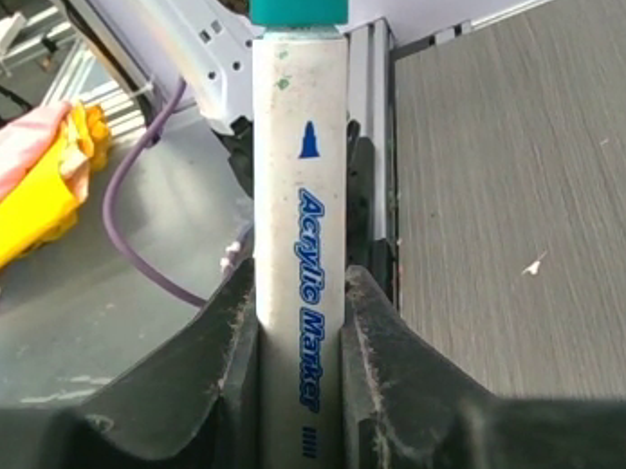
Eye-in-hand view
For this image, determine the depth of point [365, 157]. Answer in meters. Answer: 0.673 meters.
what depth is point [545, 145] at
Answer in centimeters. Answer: 60.8 centimeters.
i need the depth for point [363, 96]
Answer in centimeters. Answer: 77.3 centimeters.
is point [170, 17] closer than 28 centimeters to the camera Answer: No.
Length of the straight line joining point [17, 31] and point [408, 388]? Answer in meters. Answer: 1.513 meters.
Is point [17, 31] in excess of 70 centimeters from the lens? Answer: Yes.
